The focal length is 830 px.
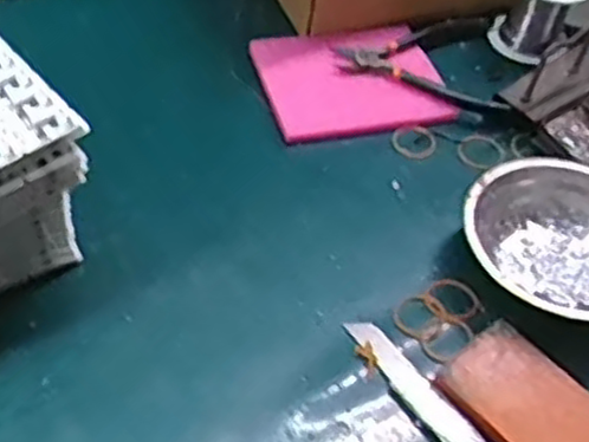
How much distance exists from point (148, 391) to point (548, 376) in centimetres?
23.1

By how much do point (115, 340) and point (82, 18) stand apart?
0.304 m

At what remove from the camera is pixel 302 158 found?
0.600 metres

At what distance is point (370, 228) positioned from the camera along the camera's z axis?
22.74 inches

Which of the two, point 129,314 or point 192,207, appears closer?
point 129,314

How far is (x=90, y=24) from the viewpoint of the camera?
66.7 cm

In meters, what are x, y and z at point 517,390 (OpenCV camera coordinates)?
(0.126, 0.097, 0.486)

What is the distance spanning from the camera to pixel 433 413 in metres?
0.483

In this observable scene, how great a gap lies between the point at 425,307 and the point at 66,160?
0.245 meters

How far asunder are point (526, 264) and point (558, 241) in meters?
0.031

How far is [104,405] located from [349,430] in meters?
0.139

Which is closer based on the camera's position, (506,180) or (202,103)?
(506,180)

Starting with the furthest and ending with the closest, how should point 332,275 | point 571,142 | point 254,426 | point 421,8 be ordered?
point 421,8 → point 571,142 → point 332,275 → point 254,426

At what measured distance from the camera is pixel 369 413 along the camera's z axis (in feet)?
1.571

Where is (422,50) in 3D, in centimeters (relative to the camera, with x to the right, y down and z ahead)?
(10.2, -13.8, 67.9)

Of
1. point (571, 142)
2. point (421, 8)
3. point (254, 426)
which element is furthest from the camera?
point (421, 8)

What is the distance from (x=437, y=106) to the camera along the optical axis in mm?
647

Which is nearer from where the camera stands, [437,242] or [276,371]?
[276,371]

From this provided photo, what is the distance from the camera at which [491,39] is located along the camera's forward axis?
2.334 ft

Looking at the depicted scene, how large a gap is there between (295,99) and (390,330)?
208mm

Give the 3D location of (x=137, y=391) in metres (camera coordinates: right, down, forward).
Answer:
(-0.091, 0.099, 0.473)

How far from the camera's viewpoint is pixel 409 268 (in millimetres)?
561

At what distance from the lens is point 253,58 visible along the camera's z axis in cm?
66.4
